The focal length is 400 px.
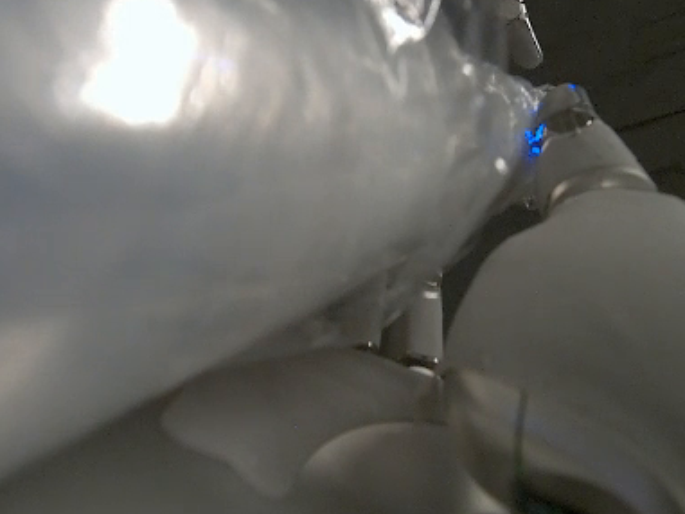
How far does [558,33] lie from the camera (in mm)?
675

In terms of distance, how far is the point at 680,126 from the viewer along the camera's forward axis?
2.053 feet

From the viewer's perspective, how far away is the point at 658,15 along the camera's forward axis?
0.66m

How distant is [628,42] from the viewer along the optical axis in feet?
2.15

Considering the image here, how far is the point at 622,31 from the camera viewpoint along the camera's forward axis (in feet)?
2.17

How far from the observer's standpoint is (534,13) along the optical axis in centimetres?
68.5
